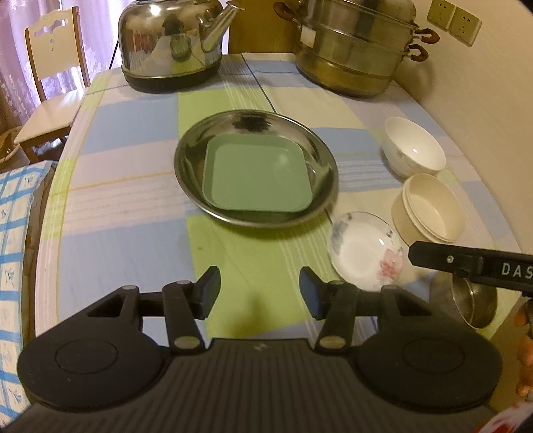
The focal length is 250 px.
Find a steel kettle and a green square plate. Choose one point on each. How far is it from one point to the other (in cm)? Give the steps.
Steel kettle: at (169, 41), depth: about 35.1 cm
Green square plate: at (250, 172), depth: about 33.4 cm
Difference across the image: about 29.5 cm
Depth difference = 35.1 - 33.4 = 1.7 cm
Distance = sqrt(difference across the image^2 + depth difference^2) = sqrt(29.5^2 + 1.7^2) = 29.5 cm
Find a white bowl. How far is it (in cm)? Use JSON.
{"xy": [424, 157], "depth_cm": 35.9}
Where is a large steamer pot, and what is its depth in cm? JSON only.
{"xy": [352, 45], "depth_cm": 38.8}
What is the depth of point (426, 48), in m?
0.467
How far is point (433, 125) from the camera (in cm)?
50.8
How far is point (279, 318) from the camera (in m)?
0.235
